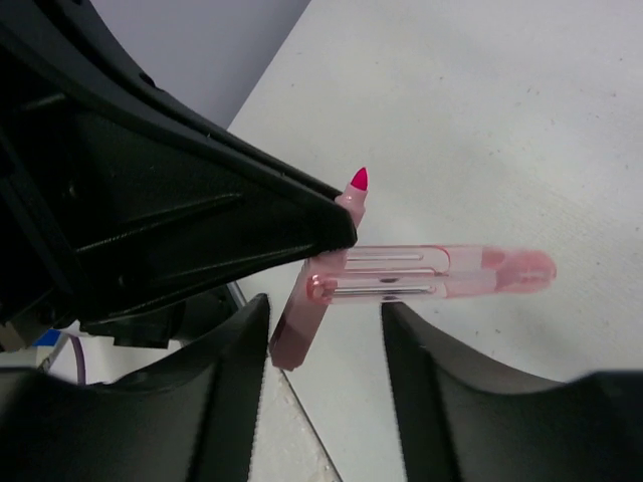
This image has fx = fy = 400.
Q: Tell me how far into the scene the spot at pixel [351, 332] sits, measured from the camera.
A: approximately 0.371 m
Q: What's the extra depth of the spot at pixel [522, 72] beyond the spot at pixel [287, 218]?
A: approximately 0.208 m
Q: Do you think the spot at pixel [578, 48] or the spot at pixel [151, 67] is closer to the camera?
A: the spot at pixel [578, 48]
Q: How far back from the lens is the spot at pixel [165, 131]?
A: approximately 0.104 m
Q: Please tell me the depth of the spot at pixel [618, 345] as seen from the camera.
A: approximately 0.243 m
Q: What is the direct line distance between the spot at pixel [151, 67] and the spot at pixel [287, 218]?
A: approximately 0.539 m
